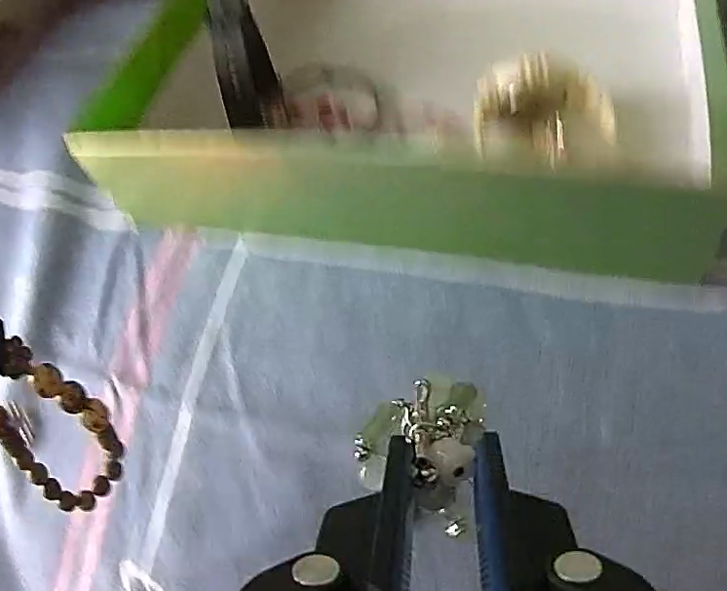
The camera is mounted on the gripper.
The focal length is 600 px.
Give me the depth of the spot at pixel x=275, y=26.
36.0 centimetres

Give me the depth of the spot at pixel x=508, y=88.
24.3 centimetres

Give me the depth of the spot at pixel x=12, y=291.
31.6 centimetres

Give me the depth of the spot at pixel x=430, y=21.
33.1 centimetres

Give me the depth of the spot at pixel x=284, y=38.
35.3 centimetres

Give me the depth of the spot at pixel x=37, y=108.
40.2 centimetres

